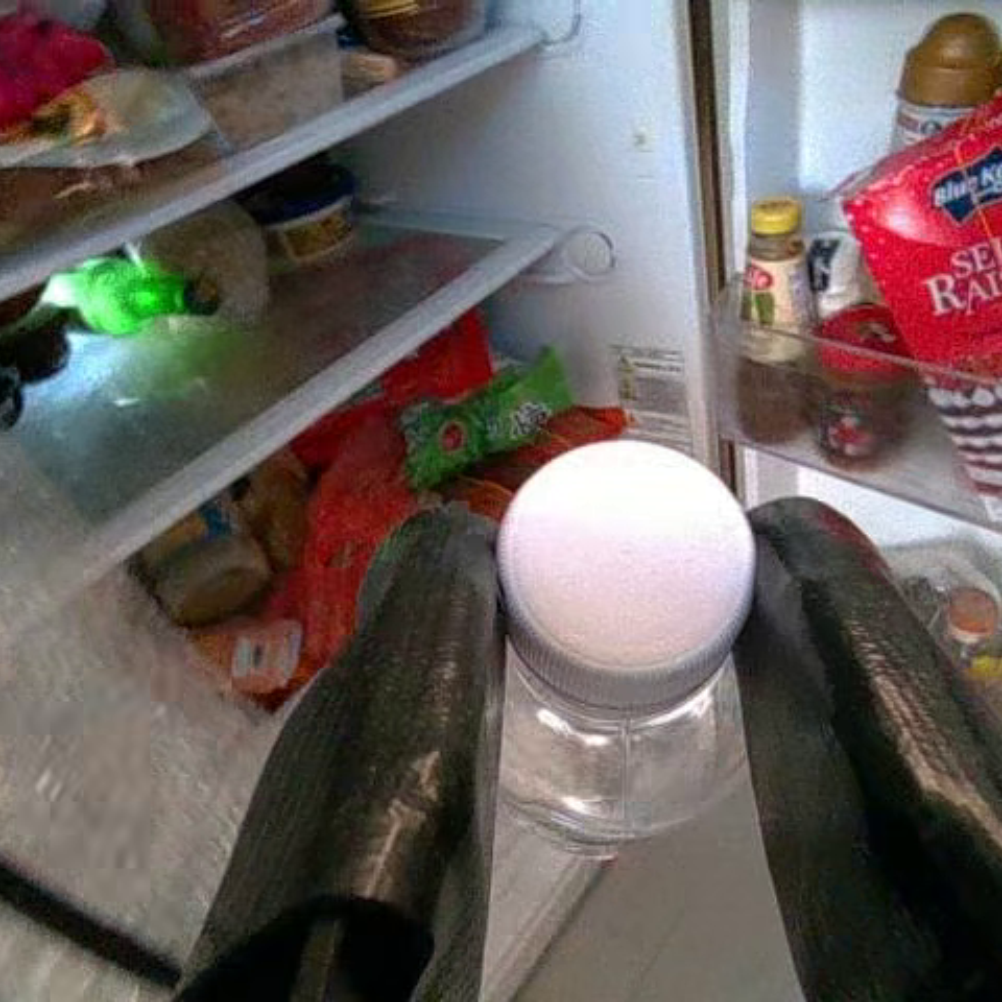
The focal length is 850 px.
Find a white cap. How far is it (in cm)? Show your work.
Location: (627, 543)
Endpoints: (626, 441), (626, 708)
Size in the image = 708 - 441 = 267 px
Real size: about 2.9 cm
Depth = focal length * real size / size in the image = 850 * 2.9 / 267 = 9.2 cm
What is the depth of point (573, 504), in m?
0.094
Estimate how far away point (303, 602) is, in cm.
62.9
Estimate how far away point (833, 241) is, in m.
0.498
